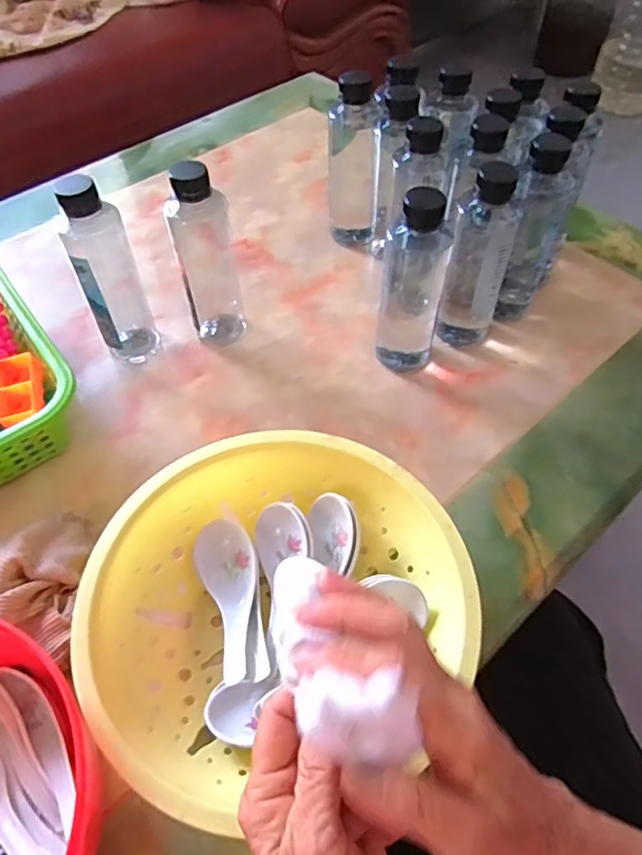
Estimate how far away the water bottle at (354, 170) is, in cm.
61.5
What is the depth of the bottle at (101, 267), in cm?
51.9
